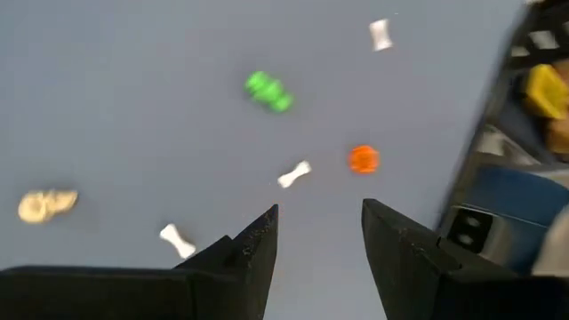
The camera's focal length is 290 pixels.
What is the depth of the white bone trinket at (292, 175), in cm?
22.7
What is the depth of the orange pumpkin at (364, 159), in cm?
25.9
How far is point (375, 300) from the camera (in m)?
0.263
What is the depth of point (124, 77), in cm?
17.2
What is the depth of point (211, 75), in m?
0.194
